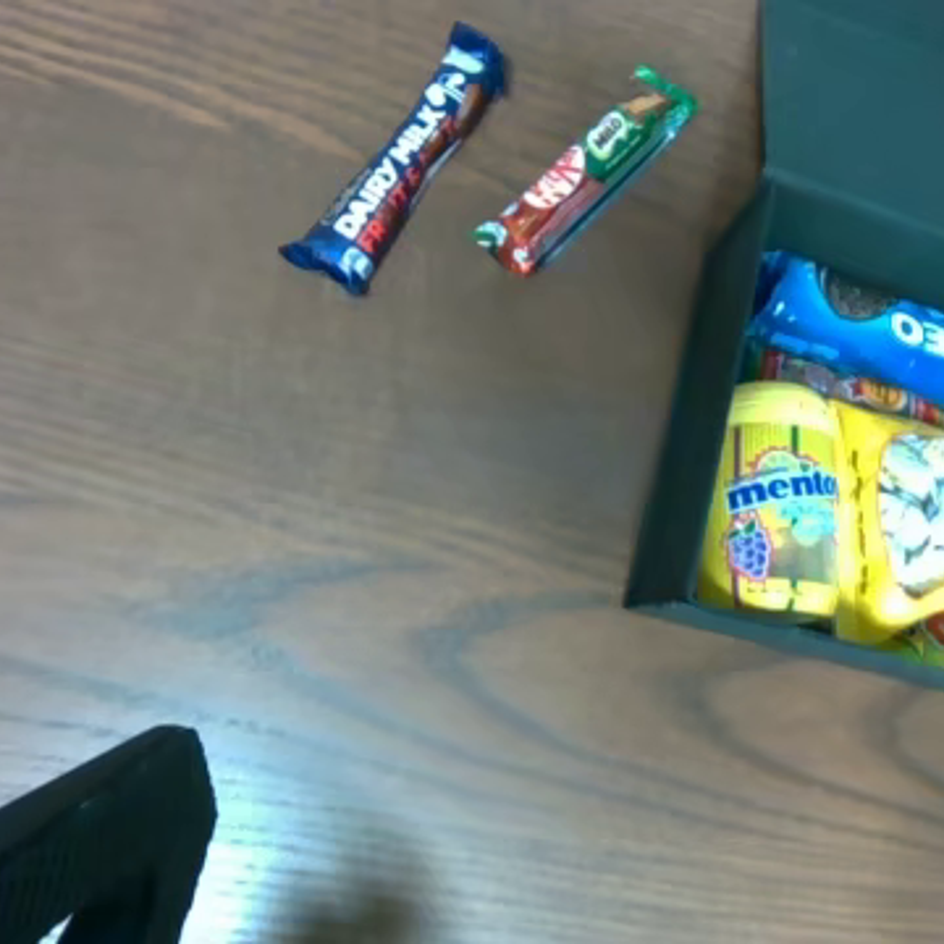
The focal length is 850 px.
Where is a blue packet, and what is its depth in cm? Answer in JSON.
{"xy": [835, 323], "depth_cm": 38.0}
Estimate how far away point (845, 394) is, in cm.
39.7
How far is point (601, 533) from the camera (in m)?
0.388
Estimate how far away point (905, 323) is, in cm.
38.7
